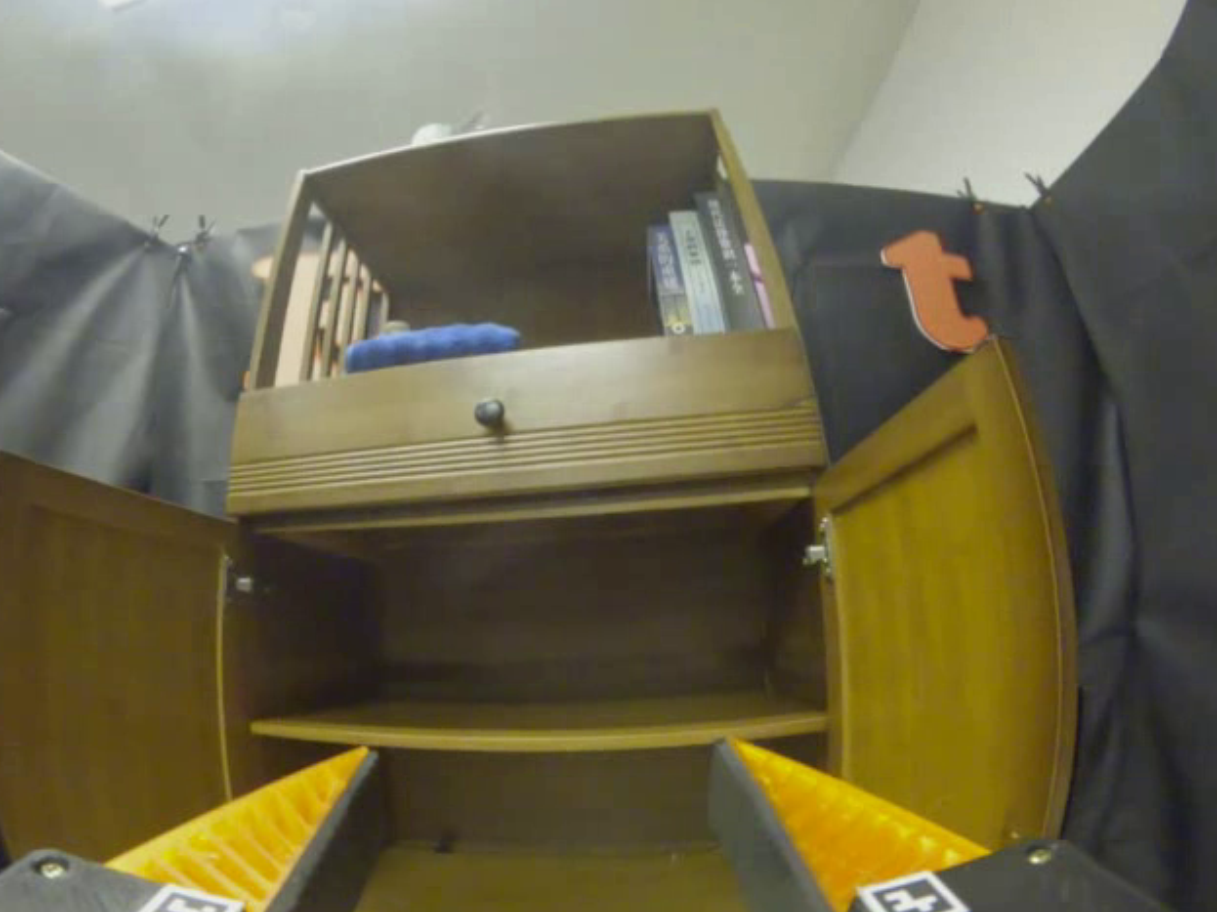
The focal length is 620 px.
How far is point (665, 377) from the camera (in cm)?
51.0
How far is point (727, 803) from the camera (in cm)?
13.3
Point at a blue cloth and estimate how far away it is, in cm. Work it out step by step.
Pixel: (452, 340)
Edges: (344, 357), (517, 332)
Size in pixels = √((517 - 344)² + (357 - 332)²) = 175 px
Actual size ≈ 17.5 cm
Depth = focal length × actual size / size in pixels = 620 × 17.5 / 175 = 62.0 cm
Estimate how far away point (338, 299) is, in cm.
83.4
